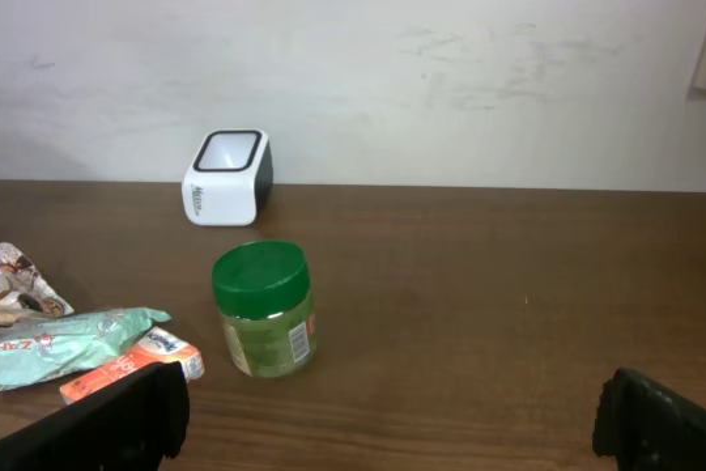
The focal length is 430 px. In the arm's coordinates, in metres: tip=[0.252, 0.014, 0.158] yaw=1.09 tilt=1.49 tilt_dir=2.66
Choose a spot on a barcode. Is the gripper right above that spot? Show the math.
Barcode: at (298, 335)
Where the gripper would land: below the image
Error right in the image ≈ -0.067 m
Error up in the image ≈ 0.163 m
Image right, in the arm's axes = (cos(yaw), sin(yaw)) = (cos(1.09), sin(1.09)) = (0.462, 0.887)
Image up, in the arm's axes = (-sin(yaw), cos(yaw)) = (-0.887, 0.462)
Move = error right × image right + error up × image up = -0.067 × (0.462, 0.887) + 0.163 × (-0.887, 0.462) = (-0.176, 0.016) m
Target = tip + move = (0.252, 0.014) + (-0.176, 0.016) = (0.076, 0.030) m
Distance to move = √((-0.176)² + 0.016²) = 0.177 m
Lined up (within 0.02 m)? 0.177 ≥ 0.02, so no
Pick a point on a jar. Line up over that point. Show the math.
Jar: at (260, 272)
Where the gripper would land: below the image
Error right in the image ≈ -0.088 m
Error up in the image ≈ 0.174 m
Image right, in the arm's axes = (cos(yaw), sin(yaw)) = (cos(1.09), sin(1.09)) = (0.462, 0.887)
Image up, in the arm's axes = (-sin(yaw), cos(yaw)) = (-0.887, 0.462)
Move = error right × image right + error up × image up = -0.088 × (0.462, 0.887) + 0.174 × (-0.887, 0.462) = (-0.195, 0.002) m
Target = tip + move = (0.252, 0.014) + (-0.195, 0.002) = (0.057, 0.016) m
Distance to move = √((-0.195)² + 0.002²) = 0.195 m
Lined up to begin with (within 0.02 m)? 0.195 ≥ 0.02, so no
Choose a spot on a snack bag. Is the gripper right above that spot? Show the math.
Snack bag: at (42, 351)
Where the gripper would land: below the image
Error right in the image ≈ -0.245 m
Error up in the image ≈ 0.151 m
Image right, in the arm's axes = (cos(yaw), sin(yaw)) = (cos(1.09), sin(1.09)) = (0.462, 0.887)
Image up, in the arm's axes = (-sin(yaw), cos(yaw)) = (-0.887, 0.462)
Move = error right × image right + error up × image up = -0.245 × (0.462, 0.887) + 0.151 × (-0.887, 0.462) = (-0.247, -0.148) m
Target = tip + move = (0.252, 0.014) + (-0.247, -0.148) = (0.005, -0.134) m
Distance to move = √((-0.247)² + (-0.148)²) = 0.288 m
Lined up (within 0.02 m)? 0.288 ≥ 0.02, so no
